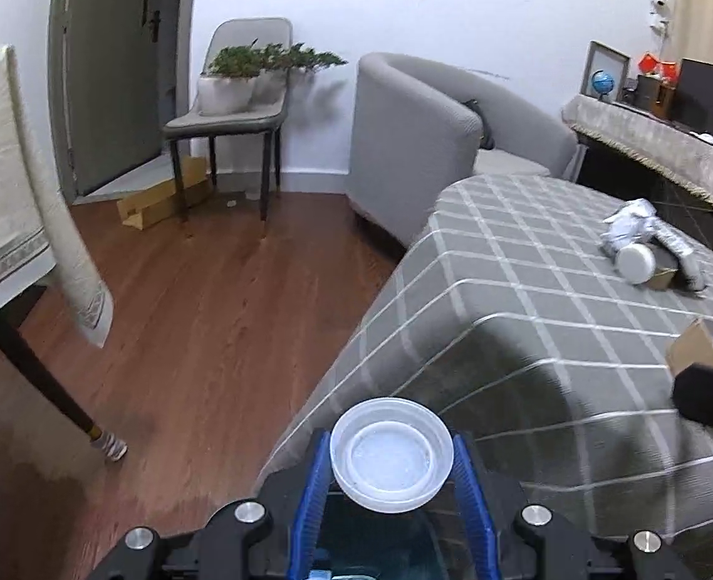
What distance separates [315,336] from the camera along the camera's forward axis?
938mm

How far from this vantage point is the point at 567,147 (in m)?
1.176

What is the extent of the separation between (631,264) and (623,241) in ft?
0.073

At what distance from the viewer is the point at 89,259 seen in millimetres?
428

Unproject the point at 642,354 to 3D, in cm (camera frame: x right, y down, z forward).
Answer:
(16.0, 3.1, 17.0)

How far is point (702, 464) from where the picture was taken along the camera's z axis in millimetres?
107

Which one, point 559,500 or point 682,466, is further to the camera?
point 559,500

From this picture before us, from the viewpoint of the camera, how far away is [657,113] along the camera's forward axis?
49.39 inches

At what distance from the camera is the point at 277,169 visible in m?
1.630

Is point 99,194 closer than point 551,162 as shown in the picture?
No

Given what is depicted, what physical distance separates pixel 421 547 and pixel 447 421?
0.608ft

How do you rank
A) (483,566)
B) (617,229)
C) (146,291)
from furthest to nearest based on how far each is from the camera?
(146,291) → (617,229) → (483,566)

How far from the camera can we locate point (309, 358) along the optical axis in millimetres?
872

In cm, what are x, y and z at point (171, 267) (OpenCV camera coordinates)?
(-60.6, -8.9, 116.4)

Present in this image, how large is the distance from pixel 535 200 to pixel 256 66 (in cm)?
109.2

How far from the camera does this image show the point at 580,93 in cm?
142.8

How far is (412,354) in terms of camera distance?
8.72 inches

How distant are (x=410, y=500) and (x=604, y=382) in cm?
11.3

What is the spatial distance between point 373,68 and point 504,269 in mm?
1067

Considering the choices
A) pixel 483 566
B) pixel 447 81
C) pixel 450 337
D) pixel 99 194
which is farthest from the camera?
pixel 99 194

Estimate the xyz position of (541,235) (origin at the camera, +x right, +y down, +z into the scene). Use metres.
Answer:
(0.148, -0.048, 0.286)

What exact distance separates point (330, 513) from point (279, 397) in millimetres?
439

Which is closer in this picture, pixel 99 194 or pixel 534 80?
pixel 534 80
